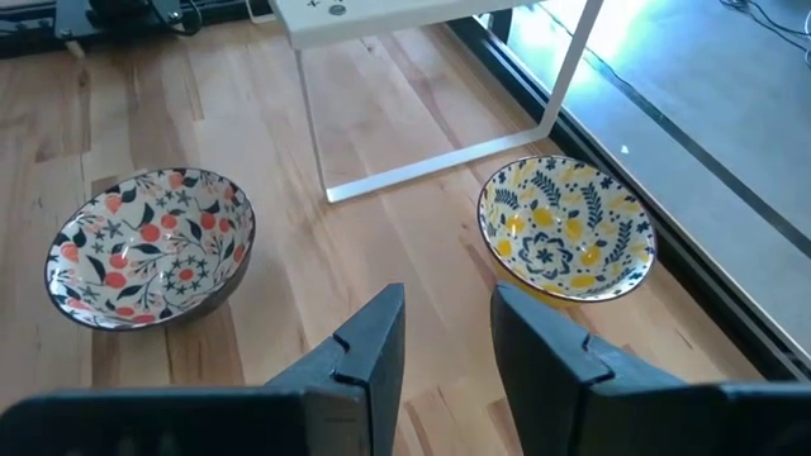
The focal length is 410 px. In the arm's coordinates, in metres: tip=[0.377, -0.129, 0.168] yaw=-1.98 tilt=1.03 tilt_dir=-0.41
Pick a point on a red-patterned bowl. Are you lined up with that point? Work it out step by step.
Red-patterned bowl: at (150, 247)
Going straight down, the gripper lands at: (428, 440)
Gap right in the image ≈ -0.201 m
Gap up in the image ≈ 0.119 m
Image right, in the arm's axes = (cos(yaw), sin(yaw)) = (cos(-1.98), sin(-1.98)) = (-0.398, -0.917)
Image up, in the arm's axes = (-sin(yaw), cos(yaw)) = (0.917, -0.398)
Move = gap right × image right + gap up × image up = -0.201 × (-0.398, -0.917) + 0.119 × (0.917, -0.398) = (0.189, 0.137) m
Goal = tip + move = (0.377, -0.129) + (0.189, 0.137) = (0.566, 0.008) m
Length of the move = √(0.189² + 0.137²) = 0.233 m
Lined up (within 0.02 m)? 0.233 ≥ 0.02, so no
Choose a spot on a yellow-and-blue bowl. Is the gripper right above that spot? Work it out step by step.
Yellow-and-blue bowl: at (567, 228)
Going straight down, the gripper lands at: (428, 440)
Gap right in the image ≈ 0.111 m
Gap up in the image ≈ 0.148 m
Image right, in the arm's axes = (cos(yaw), sin(yaw)) = (cos(-1.98), sin(-1.98)) = (-0.398, -0.917)
Image up, in the arm's axes = (-sin(yaw), cos(yaw)) = (0.917, -0.398)
Move = gap right × image right + gap up × image up = 0.111 × (-0.398, -0.917) + 0.148 × (0.917, -0.398) = (0.092, -0.161) m
Goal = tip + move = (0.377, -0.129) + (0.092, -0.161) = (0.469, -0.290) m
Length of the move = √(0.092² + (-0.161)²) = 0.185 m
Lined up (within 0.02 m)? 0.185 ≥ 0.02, so no
